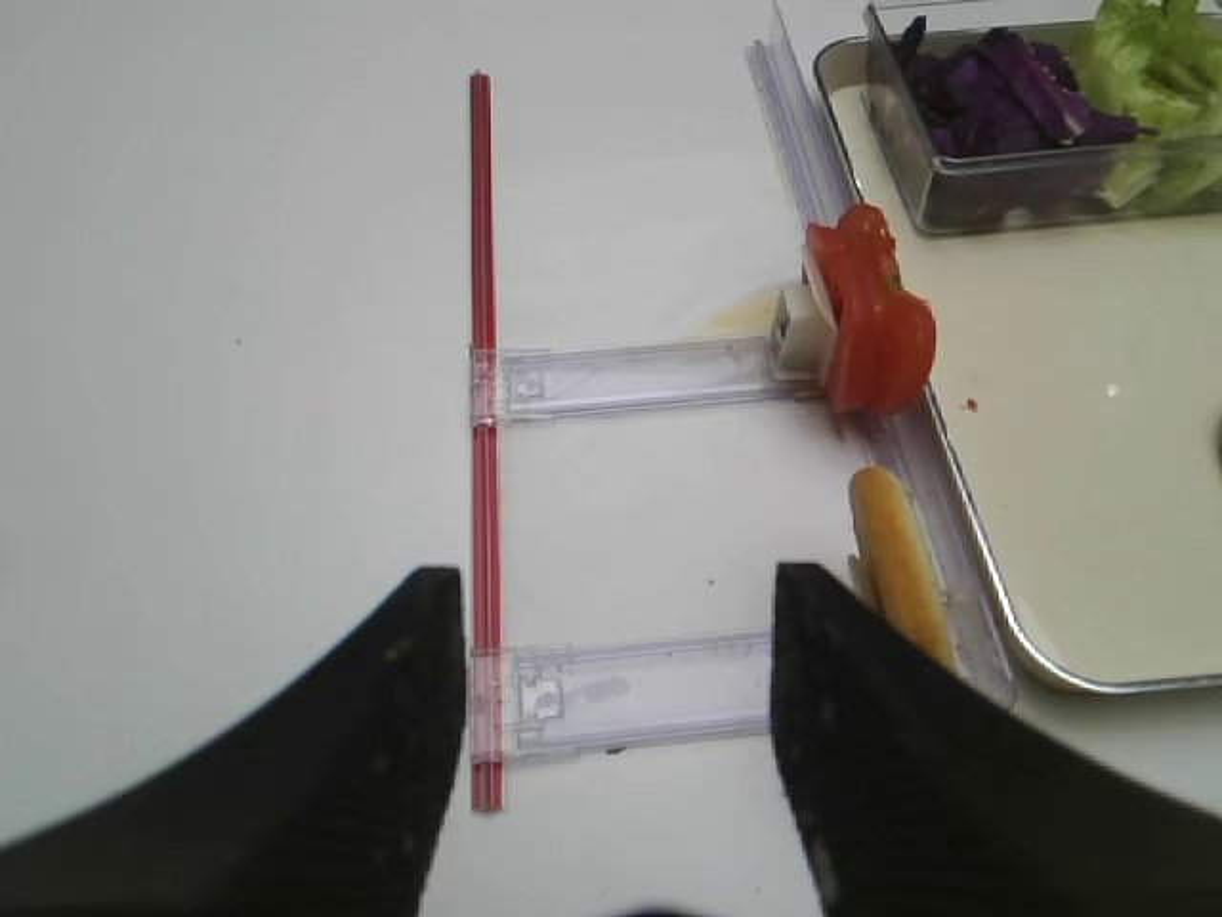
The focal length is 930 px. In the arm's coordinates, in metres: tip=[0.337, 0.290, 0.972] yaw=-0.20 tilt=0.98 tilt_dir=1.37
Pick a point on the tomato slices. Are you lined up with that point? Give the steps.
Tomato slices: at (875, 331)
Where the gripper would land, going straight down: (611, 895)
Error right in the picture ~ 0.102 m
Error up in the picture ~ 0.183 m
Picture right, in the arm's axes = (cos(yaw), sin(yaw)) = (cos(-0.20), sin(-0.20)) = (0.980, -0.199)
Picture up, in the arm's axes = (-sin(yaw), cos(yaw)) = (0.199, 0.980)
Move = error right * picture right + error up * picture up = 0.102 * (0.980, -0.199) + 0.183 * (0.199, 0.980) = (0.136, 0.159) m
Goal = tip + move = (0.337, 0.290) + (0.136, 0.159) = (0.473, 0.449) m
Length of the move = sqrt(0.136**2 + 0.159**2) = 0.209 m
Lined up (within 0.02 m)? 0.209 >= 0.02, so no
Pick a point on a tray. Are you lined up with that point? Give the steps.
Tray: at (1070, 660)
Where the gripper would land, going straight down: (611, 895)
Error right in the picture ~ 0.167 m
Error up in the picture ~ 0.075 m
Picture right, in the arm's axes = (cos(yaw), sin(yaw)) = (cos(-0.20), sin(-0.20)) = (0.980, -0.199)
Picture up, in the arm's axes = (-sin(yaw), cos(yaw)) = (0.199, 0.980)
Move = error right * picture right + error up * picture up = 0.167 * (0.980, -0.199) + 0.075 * (0.199, 0.980) = (0.179, 0.040) m
Goal = tip + move = (0.337, 0.290) + (0.179, 0.040) = (0.516, 0.330) m
Length of the move = sqrt(0.179**2 + 0.040**2) = 0.183 m
Lined up (within 0.02 m)? 0.183 >= 0.02, so no
